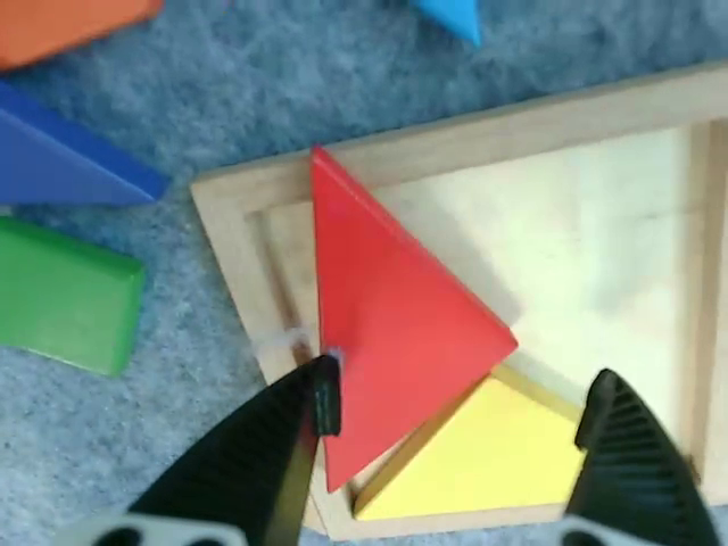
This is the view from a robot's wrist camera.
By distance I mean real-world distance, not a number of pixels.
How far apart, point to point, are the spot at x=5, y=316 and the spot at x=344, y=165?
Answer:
9.6 cm
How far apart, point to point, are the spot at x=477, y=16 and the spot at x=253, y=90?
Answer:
4.9 cm
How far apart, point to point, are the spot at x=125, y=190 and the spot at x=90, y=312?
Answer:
3.4 cm
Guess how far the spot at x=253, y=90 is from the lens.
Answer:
11.1 cm
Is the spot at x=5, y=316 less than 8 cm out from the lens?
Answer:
No
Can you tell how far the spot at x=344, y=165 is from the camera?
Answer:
10.8 cm
